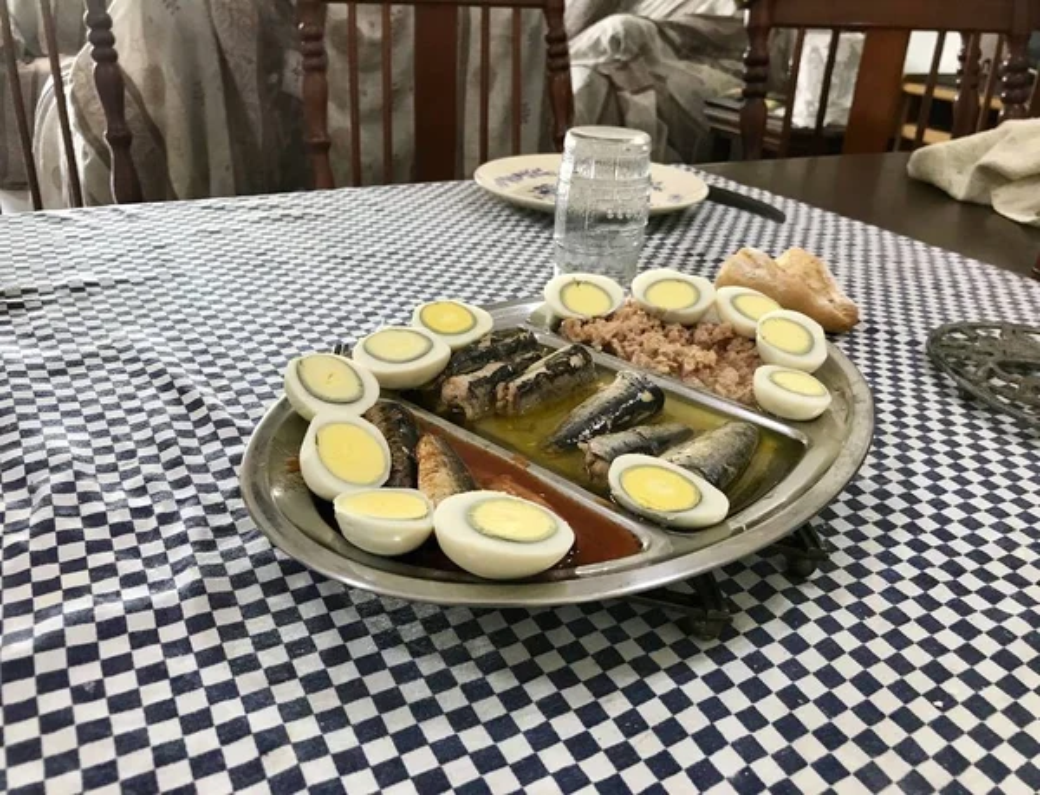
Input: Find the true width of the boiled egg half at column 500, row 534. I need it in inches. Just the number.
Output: 1.5
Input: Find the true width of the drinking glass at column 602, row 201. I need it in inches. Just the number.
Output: 2.6
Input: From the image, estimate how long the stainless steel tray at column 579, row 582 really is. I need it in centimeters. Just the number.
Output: 28.5
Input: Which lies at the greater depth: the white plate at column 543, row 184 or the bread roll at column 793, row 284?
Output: white plate
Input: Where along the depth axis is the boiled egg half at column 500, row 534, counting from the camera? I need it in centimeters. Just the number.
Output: 59.7
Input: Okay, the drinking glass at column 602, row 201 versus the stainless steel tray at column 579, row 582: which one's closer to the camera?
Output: stainless steel tray
